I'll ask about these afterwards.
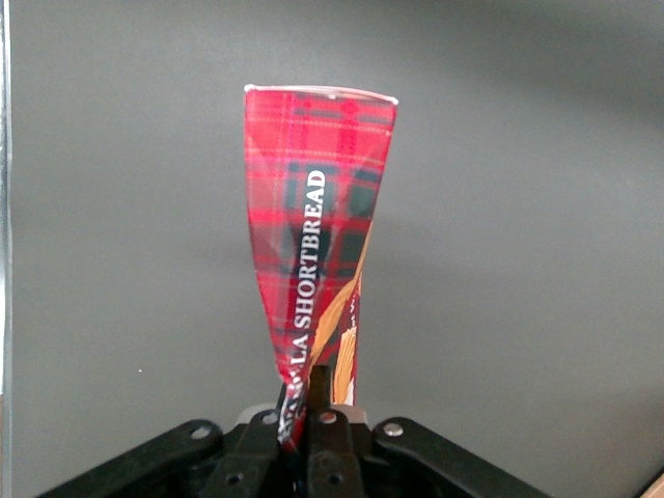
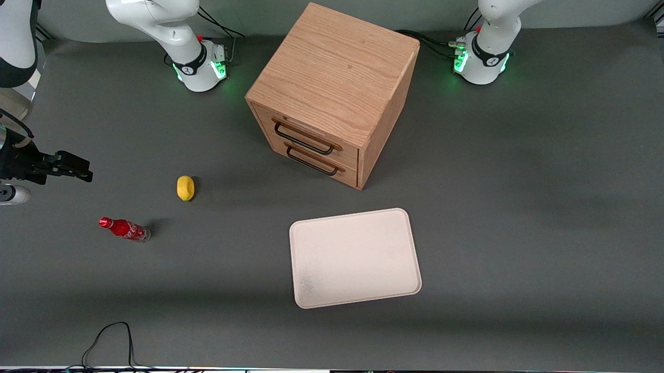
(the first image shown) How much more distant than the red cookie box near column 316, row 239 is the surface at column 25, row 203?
About 16.4 inches.
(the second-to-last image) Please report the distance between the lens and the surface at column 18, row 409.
About 23.2 inches from the camera.
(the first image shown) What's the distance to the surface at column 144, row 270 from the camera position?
I'd say 21.6 inches.
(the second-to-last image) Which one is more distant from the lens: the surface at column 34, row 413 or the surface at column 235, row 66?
The surface at column 34, row 413 is further.
